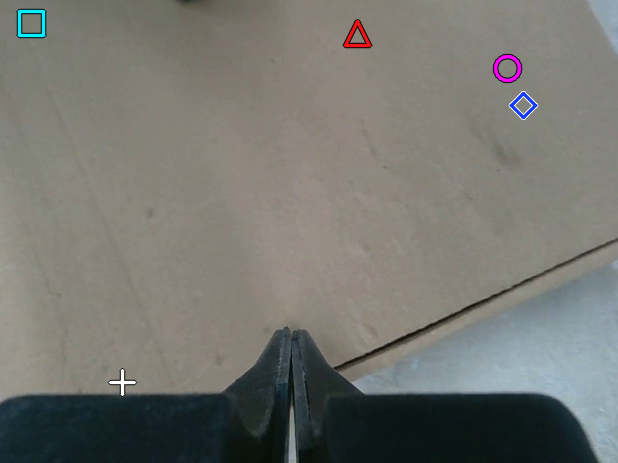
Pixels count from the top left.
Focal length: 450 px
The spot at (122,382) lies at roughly 0.152 m from the camera.
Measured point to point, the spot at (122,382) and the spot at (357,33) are 0.148 m apart.
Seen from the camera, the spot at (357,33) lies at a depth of 0.164 m.
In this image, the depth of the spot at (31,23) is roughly 0.167 m.
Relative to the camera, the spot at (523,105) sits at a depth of 0.156 m.
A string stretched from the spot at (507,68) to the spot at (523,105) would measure 0.014 m.
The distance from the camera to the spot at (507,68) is 0.158 m.
